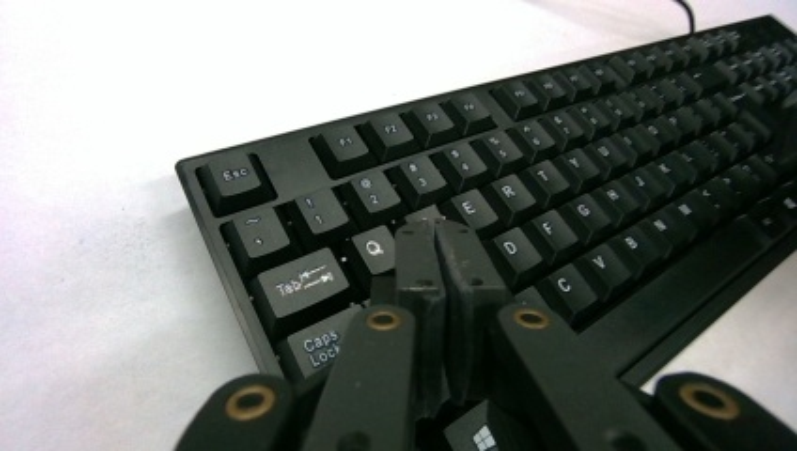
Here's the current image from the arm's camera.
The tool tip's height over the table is 3cm.
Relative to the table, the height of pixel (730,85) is 2cm.
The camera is 13cm above the table.
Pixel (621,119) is 2cm above the table.
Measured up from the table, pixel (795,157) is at 2cm.
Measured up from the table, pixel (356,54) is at 0cm.
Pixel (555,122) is 2cm above the table.
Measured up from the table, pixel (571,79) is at 2cm.
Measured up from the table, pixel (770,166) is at 2cm.
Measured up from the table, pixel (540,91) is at 2cm.
